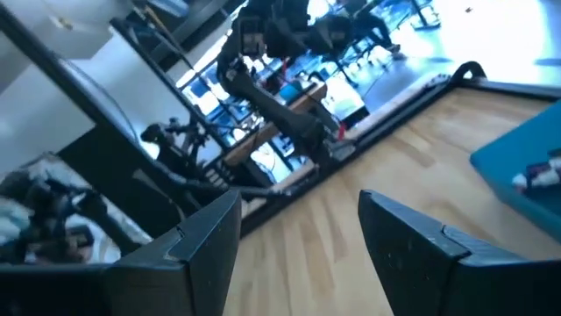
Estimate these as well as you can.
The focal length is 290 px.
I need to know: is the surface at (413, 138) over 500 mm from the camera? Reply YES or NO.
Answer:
YES.
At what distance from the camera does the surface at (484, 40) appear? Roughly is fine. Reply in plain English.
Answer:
2808 mm, roughly.
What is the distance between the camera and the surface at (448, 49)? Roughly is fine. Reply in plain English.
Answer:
Approximately 3191 mm.
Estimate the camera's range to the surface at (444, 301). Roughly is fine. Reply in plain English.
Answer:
About 61 mm from the camera.
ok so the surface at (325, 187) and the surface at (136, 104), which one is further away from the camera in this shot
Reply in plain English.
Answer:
The surface at (136, 104), it's more distant.
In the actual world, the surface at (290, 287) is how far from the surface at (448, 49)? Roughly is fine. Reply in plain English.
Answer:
Straight line: 3566 mm.
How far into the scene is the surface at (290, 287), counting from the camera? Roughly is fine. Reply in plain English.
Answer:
Looks like 523 mm.
